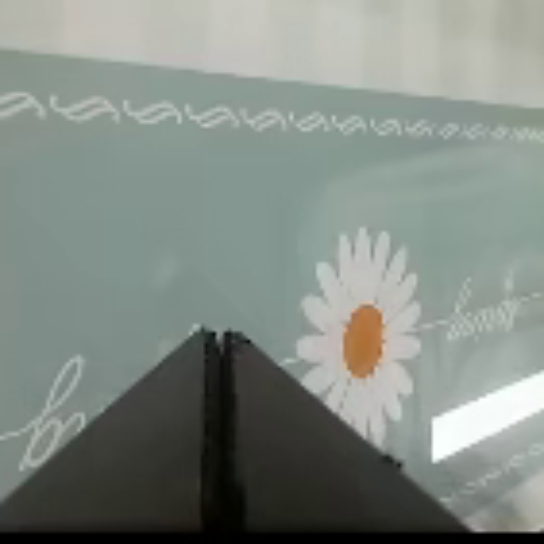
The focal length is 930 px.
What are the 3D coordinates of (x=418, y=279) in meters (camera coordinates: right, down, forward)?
(0.082, 0.004, 0.527)

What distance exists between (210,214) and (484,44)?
0.262m

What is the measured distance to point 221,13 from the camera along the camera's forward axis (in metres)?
0.384

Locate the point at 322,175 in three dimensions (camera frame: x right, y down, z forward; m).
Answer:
(0.024, -0.047, 0.448)

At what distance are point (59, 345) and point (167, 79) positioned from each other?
11.3 centimetres

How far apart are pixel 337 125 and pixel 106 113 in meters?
0.149

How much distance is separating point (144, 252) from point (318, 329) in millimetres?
124

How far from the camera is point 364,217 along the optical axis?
0.479m

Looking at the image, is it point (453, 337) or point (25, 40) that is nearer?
point (25, 40)

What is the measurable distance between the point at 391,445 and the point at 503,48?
0.260 meters

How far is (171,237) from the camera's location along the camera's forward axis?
1.222 ft

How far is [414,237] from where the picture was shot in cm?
52.0

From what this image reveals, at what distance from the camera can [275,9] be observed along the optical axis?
0.411 metres

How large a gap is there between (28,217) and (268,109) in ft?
0.449

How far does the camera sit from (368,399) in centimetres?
49.6

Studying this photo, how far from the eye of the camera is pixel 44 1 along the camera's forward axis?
0.315 meters

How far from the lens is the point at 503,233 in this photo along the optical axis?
605mm

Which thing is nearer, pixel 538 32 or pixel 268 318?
pixel 268 318

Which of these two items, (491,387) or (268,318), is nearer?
(268,318)

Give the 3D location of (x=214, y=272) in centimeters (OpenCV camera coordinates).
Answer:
(-2.5, 0.0, 39.4)

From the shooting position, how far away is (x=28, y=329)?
12.67 inches
